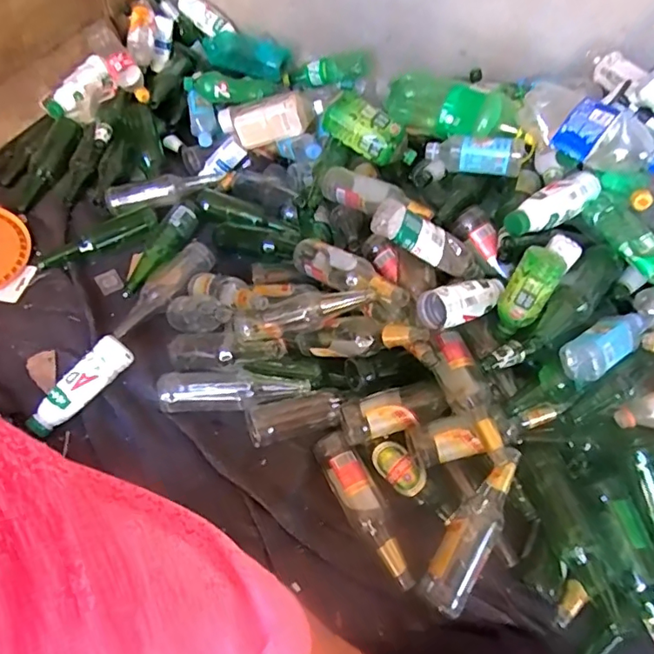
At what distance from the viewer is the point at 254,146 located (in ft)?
4.14

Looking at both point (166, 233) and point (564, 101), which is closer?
point (564, 101)

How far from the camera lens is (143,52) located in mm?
1344

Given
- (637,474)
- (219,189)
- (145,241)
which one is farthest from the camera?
(219,189)

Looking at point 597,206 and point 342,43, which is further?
point 342,43

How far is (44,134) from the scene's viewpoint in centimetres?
126.5

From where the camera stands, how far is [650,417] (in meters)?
0.81

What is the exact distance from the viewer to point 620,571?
767mm

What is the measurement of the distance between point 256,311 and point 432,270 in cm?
31.1

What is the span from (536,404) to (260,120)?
33.44 inches

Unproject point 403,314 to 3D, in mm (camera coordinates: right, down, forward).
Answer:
(131, -21, 907)

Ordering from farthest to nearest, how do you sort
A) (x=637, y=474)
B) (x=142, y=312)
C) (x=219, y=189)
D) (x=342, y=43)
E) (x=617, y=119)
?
(x=342, y=43) → (x=219, y=189) → (x=142, y=312) → (x=617, y=119) → (x=637, y=474)

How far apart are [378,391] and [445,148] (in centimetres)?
46.2

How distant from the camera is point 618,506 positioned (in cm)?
80.1

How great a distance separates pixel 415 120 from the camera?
1.12m

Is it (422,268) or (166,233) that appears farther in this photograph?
(166,233)

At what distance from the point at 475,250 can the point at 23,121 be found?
42.43 inches

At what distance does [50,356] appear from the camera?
100.3 centimetres

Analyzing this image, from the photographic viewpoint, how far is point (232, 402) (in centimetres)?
94.2

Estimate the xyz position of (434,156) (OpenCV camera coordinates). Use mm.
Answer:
(199, -315, 991)

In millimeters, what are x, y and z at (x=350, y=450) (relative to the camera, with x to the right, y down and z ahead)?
(40, 206, 893)

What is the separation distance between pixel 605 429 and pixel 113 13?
1512mm

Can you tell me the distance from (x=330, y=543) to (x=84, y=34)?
1.35m
